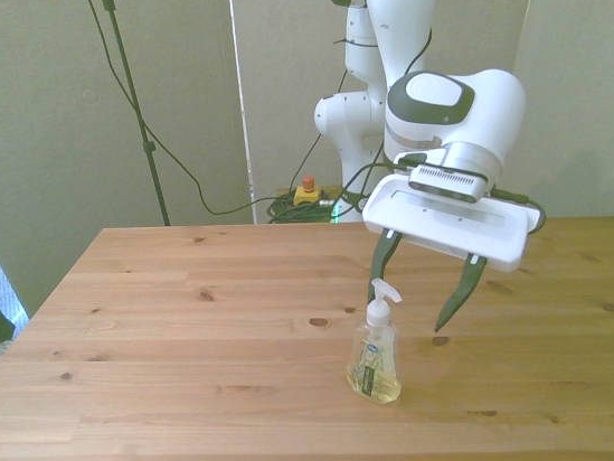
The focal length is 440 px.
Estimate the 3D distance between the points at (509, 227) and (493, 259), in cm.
4.0
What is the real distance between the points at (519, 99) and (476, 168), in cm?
11.9
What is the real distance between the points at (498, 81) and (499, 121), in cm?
6.1
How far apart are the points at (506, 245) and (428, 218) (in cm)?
9.3
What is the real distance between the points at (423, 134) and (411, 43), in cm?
21.0
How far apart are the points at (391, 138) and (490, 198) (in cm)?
16.3
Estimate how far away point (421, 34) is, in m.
0.68
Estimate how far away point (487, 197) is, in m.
0.53
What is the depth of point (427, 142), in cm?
58.9
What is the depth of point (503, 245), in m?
0.49
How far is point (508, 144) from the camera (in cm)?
55.1
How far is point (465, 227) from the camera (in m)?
0.52
